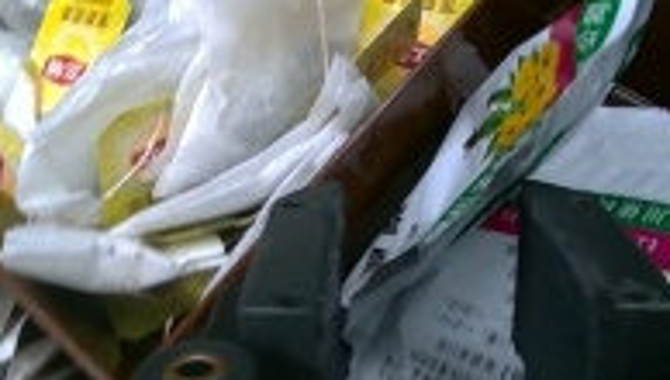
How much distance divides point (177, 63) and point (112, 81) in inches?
0.49

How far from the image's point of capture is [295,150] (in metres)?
0.132

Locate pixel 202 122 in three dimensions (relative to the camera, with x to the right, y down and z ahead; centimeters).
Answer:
(-2.5, -1.3, 14.3)

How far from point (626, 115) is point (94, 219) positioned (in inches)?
4.15

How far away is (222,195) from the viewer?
134mm

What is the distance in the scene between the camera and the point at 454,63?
14.2cm

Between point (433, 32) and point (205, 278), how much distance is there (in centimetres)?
6.8

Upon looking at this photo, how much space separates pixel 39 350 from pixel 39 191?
0.029 metres

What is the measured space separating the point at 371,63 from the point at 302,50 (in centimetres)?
1.4

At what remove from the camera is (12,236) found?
0.133 meters

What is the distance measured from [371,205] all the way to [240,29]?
4.2cm

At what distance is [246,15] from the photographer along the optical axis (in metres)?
0.143

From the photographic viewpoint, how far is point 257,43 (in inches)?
5.70

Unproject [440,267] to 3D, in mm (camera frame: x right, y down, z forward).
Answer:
(19, 14, 137)

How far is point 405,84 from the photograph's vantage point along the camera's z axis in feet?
0.435

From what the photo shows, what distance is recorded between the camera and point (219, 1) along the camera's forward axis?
0.142 m

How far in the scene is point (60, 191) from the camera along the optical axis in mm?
139

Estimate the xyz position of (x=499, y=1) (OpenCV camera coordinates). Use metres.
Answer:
(0.032, -0.036, 0.143)
